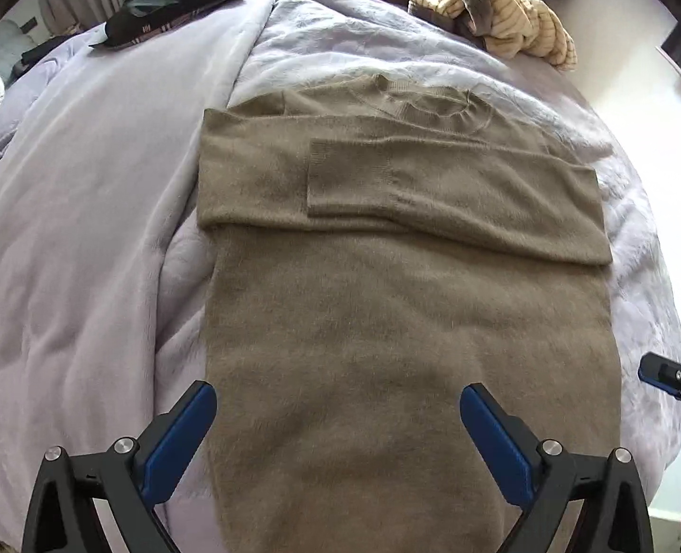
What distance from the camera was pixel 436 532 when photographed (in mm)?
157

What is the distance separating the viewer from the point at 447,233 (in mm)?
250

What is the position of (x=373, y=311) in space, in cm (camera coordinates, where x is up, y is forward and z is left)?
(-2.6, 22.2, -2.6)

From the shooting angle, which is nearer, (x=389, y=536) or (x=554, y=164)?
(x=389, y=536)

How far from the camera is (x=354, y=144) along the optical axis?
0.27 meters

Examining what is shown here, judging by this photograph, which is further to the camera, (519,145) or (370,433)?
(519,145)

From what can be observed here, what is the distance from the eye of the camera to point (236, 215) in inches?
8.88

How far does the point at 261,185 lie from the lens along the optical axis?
0.24 meters

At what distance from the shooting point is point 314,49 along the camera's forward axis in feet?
1.14

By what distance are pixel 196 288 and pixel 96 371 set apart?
12.6 centimetres

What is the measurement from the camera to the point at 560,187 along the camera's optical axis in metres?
0.28

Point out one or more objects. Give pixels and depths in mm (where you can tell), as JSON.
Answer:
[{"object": "dark garment", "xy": [159, 4]}, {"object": "lilac bed cover", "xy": [73, 259]}, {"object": "olive-brown knitted sweater", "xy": [405, 317], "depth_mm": 221}]

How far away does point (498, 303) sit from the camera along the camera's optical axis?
233 mm

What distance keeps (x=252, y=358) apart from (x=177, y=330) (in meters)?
0.07

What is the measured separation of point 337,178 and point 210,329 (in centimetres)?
16.9

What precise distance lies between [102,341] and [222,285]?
0.419ft

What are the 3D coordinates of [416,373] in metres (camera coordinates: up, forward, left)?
(-0.072, 0.206, -0.057)
